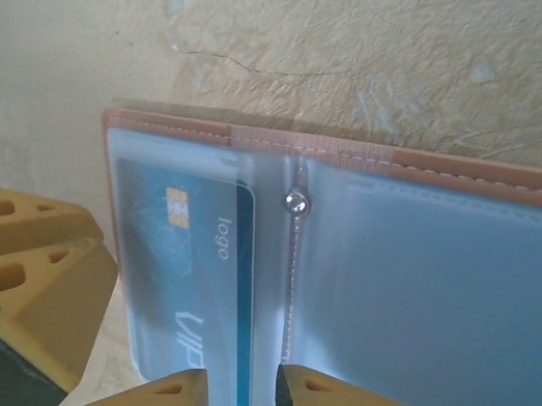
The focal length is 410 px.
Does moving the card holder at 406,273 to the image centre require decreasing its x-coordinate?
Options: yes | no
yes
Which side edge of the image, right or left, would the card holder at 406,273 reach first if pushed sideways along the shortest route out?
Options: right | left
right
